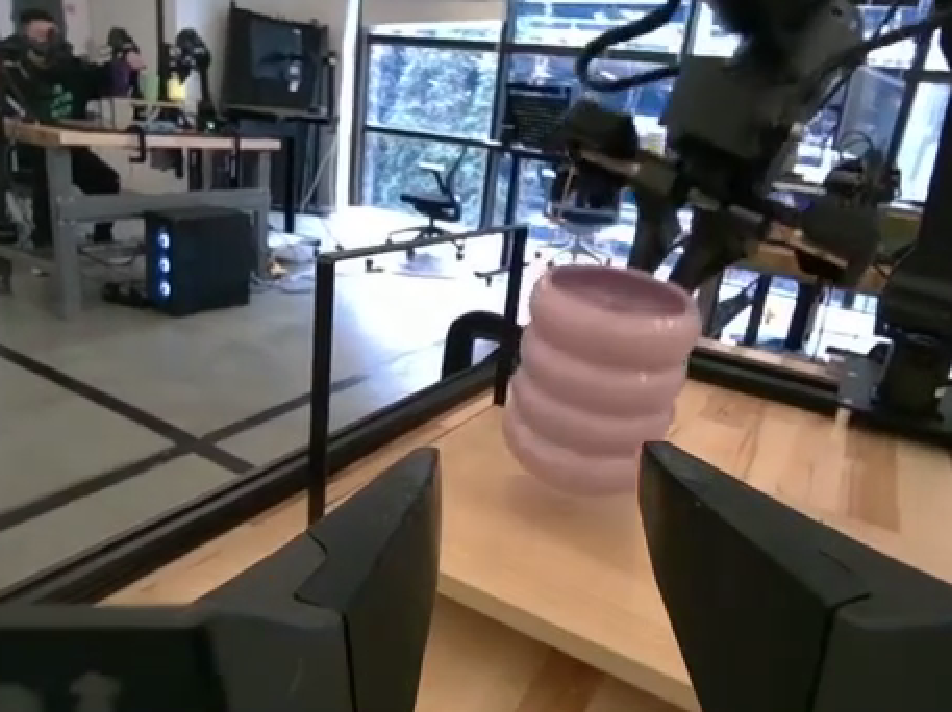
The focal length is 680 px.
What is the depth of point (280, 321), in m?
3.137
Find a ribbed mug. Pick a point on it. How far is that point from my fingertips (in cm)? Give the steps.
Where the fingertips would meet: at (538, 474), depth ~ 11.0 cm
Ribbed mug: at (615, 327), depth ~ 31.8 cm
Forward = object depth - fingertip depth = 31.8 - 11.0 = 20.8 cm
Right of the fingertips ~ 5.6 cm
Down from the fingertips ~ -3.2 cm
Distance = sqrt(forward**2 + right**2 + down**2) = sqrt(20.8**2 + 5.6**2 + (-3.2)**2) = 21.8 cm
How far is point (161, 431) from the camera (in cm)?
204.4
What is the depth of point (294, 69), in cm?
355.8
